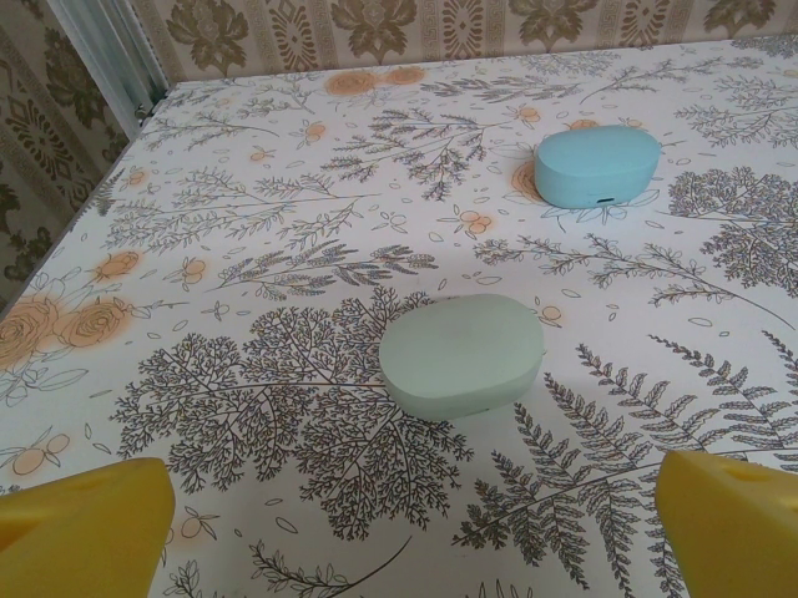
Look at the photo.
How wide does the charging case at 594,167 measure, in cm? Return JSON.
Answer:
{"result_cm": 5.7}
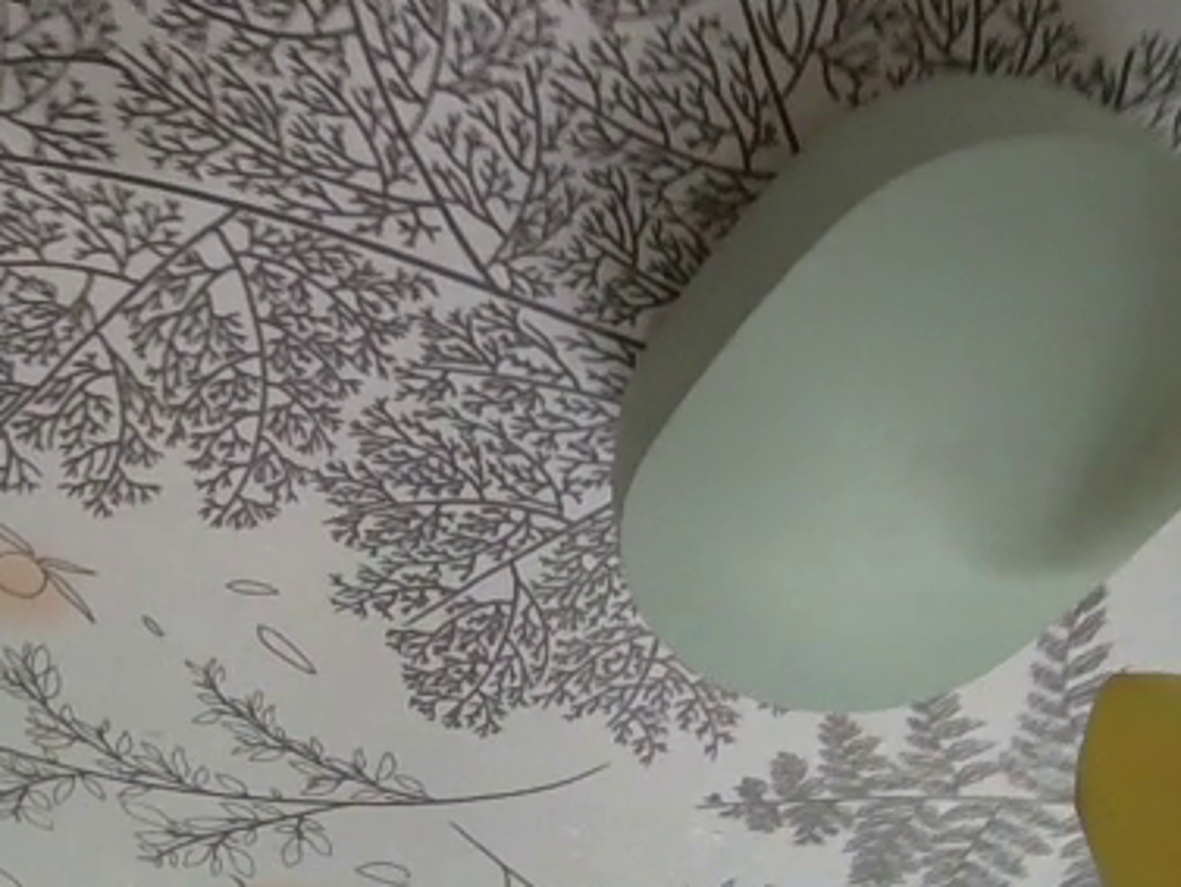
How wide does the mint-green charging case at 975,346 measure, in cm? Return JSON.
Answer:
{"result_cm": 5.8}
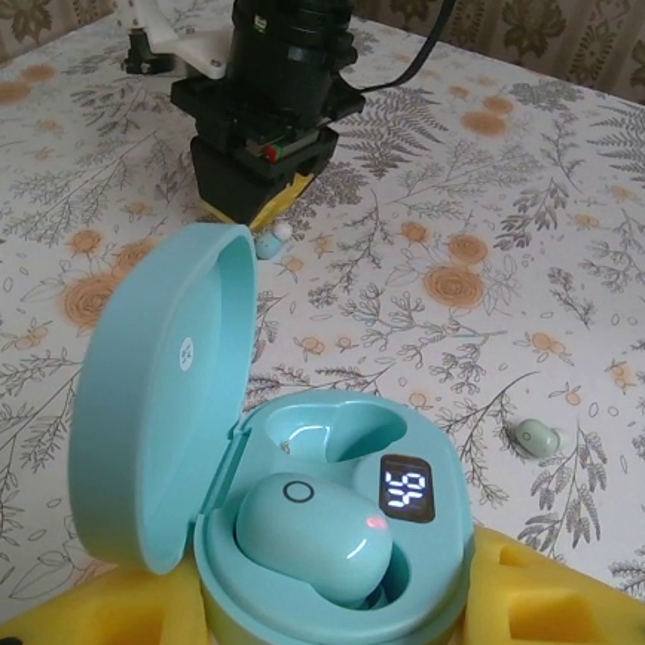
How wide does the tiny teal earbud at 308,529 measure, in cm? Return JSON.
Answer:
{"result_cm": 1.3}
